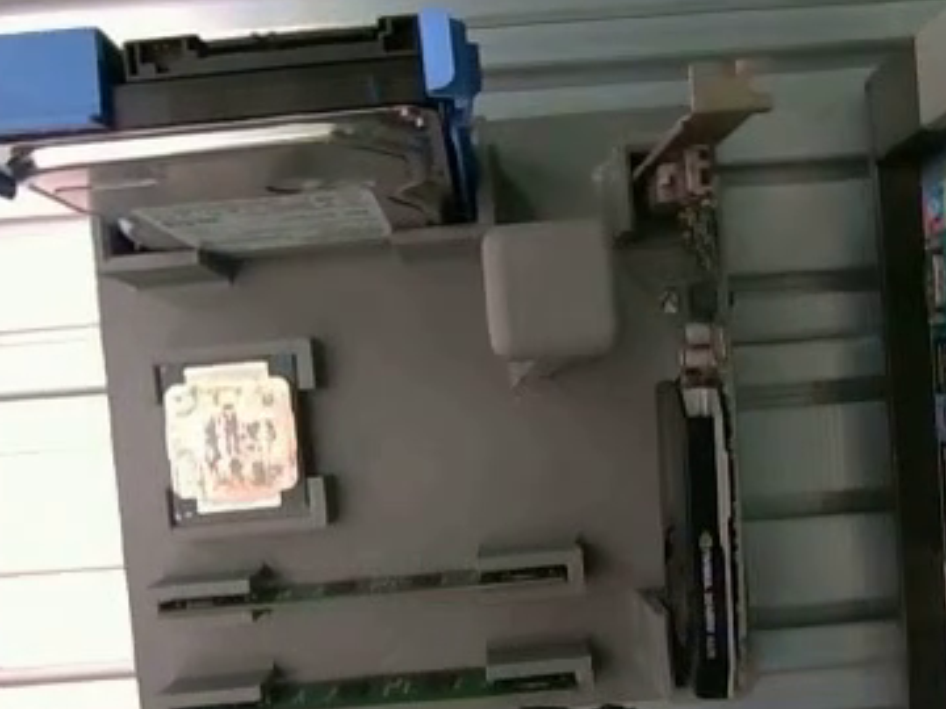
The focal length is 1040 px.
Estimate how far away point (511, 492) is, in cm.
36.2
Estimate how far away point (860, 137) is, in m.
0.368
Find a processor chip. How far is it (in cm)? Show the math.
Location: (229, 416)
Edges: (225, 366), (238, 510)
Span in the image = √((238 - 225)² + (510 - 366)²) = 145 px
Actual span ≈ 4.9 cm
Depth = focal length · actual span / span in the image = 1040 · 4.9 / 145 = 35.1 cm
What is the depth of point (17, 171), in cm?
22.5
